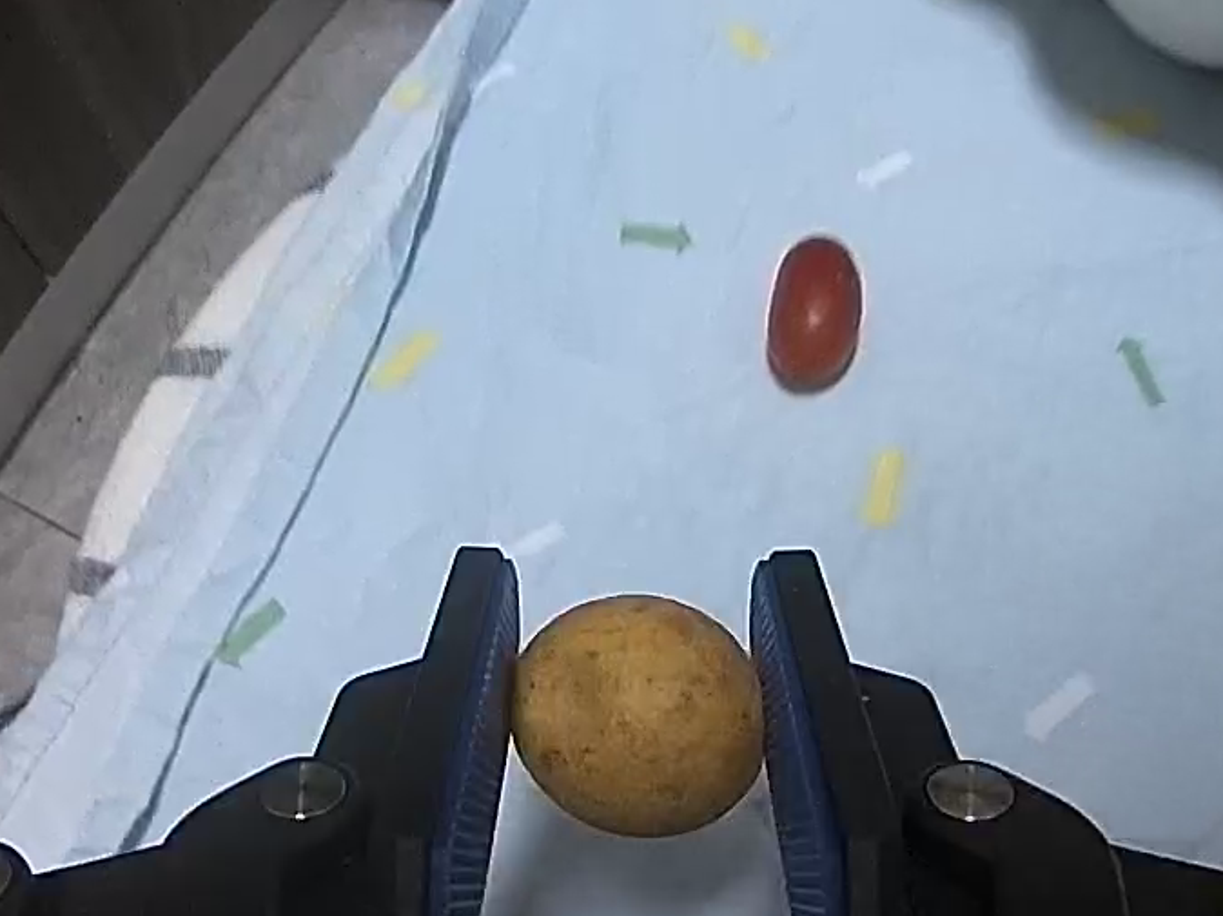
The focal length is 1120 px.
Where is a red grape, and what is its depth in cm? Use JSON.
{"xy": [813, 309], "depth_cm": 20.4}
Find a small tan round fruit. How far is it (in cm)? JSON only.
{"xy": [639, 713], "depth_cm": 9.8}
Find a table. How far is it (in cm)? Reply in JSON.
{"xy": [1098, 517], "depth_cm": 18.6}
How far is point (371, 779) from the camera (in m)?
0.08
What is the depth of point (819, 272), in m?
0.21
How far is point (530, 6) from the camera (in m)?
0.28
